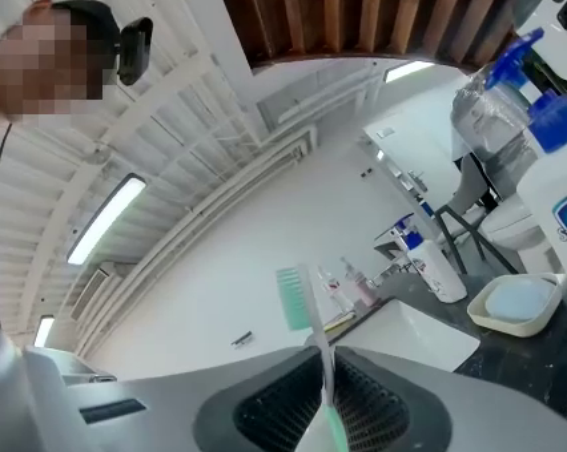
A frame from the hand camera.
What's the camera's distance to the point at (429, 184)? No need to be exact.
2.17m
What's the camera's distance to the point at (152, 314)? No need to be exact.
2.79m
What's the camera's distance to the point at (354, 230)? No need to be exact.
2.38m
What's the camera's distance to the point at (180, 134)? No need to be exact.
1.93m
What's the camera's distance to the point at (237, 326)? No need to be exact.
2.45m
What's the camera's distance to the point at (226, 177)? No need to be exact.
2.79m
